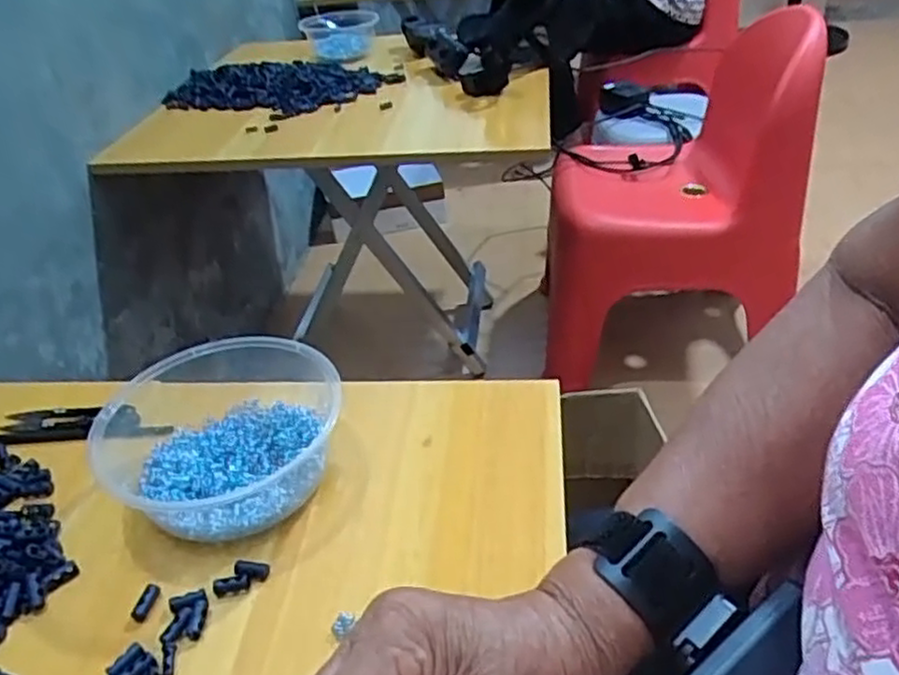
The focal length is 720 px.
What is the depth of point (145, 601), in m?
0.383
